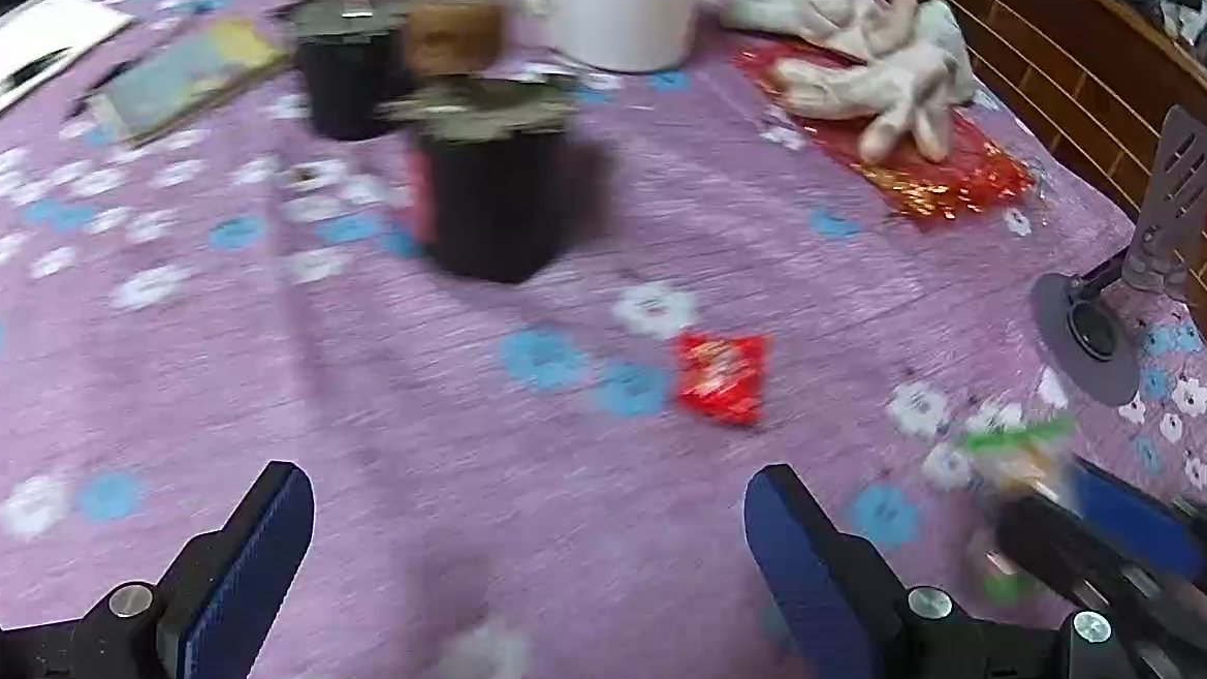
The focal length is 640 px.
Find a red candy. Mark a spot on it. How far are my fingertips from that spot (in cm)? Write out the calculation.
Where the fingertips would meet: at (527, 460), depth: about 13.1 cm
Red candy: at (719, 382), depth: about 19.1 cm
Ahead = object depth - fingertip depth = 19.1 - 13.1 = 6.0 cm
Right of the fingertips: about 6.0 cm
Down from the fingertips: about -0.7 cm
Distance = sqrt(ahead^2 + right^2 + down^2) = sqrt(6.0^2 + 6.0^2 + (-0.7)^2) = 8.5 cm
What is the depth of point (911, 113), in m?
0.278
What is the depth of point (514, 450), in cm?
18.2
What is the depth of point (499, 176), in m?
0.195
